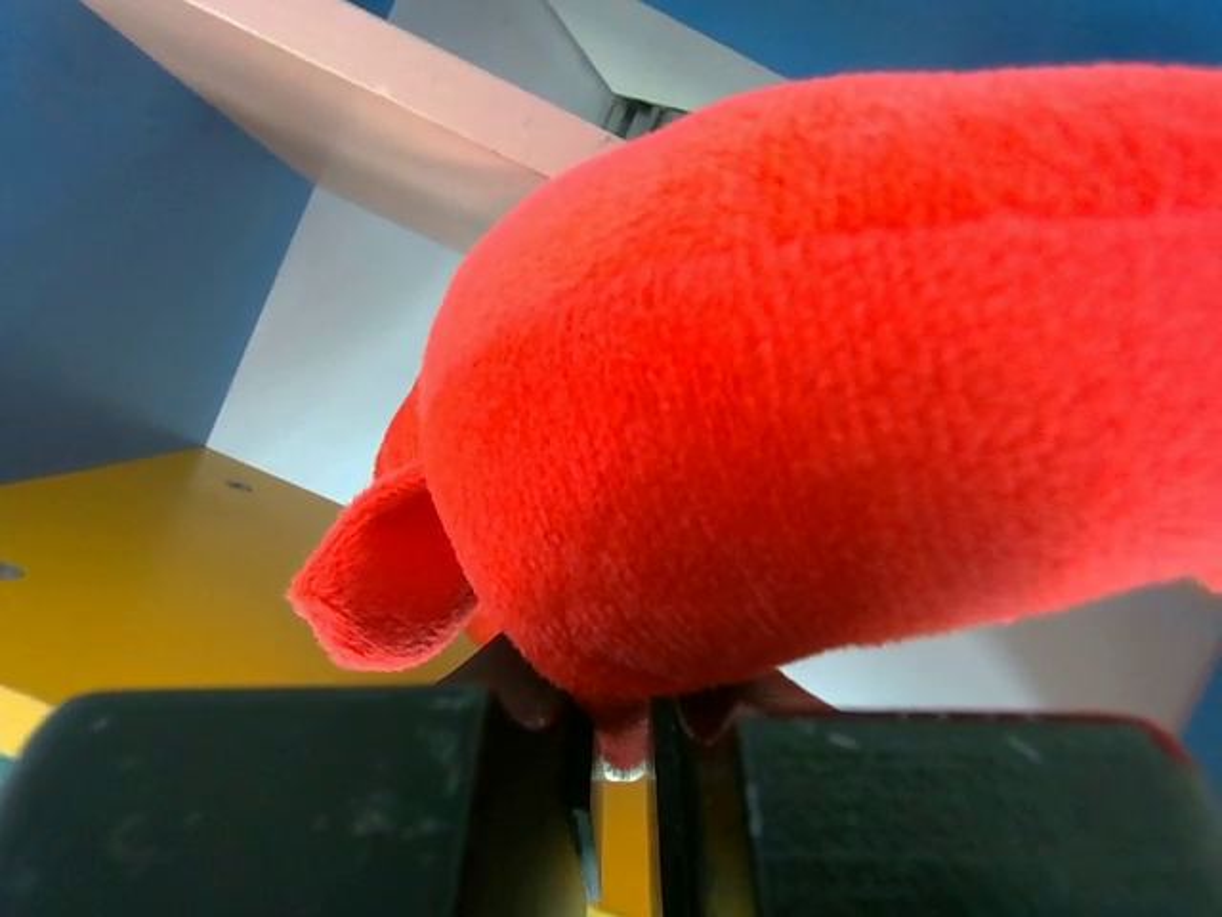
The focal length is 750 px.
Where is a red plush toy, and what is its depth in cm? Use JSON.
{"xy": [846, 362], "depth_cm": 6.2}
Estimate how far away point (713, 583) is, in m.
0.070
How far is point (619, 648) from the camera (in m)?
0.075
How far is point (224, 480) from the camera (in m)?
0.293
